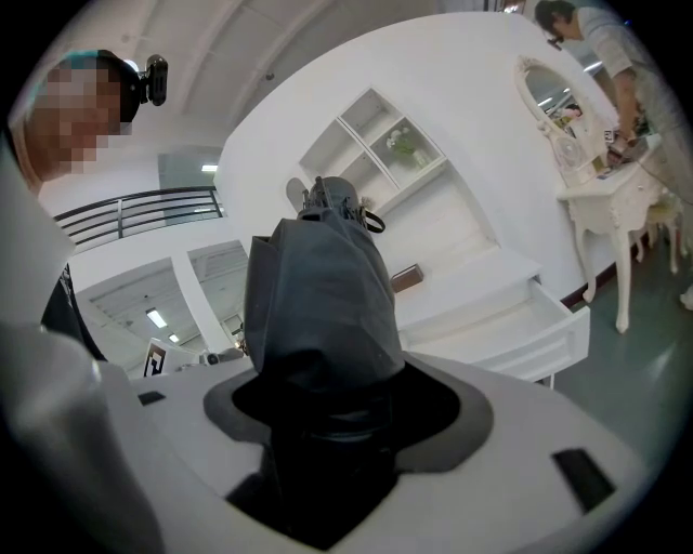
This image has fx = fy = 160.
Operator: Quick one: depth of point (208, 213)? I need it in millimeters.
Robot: 2127 millimeters
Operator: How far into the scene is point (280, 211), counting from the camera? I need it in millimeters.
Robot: 1568 millimeters
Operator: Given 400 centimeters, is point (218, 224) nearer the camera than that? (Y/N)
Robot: Y
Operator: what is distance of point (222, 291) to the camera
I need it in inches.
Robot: 146.3 inches
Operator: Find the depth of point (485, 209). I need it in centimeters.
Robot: 61.9 centimeters
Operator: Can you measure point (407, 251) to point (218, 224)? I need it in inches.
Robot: 103.5 inches
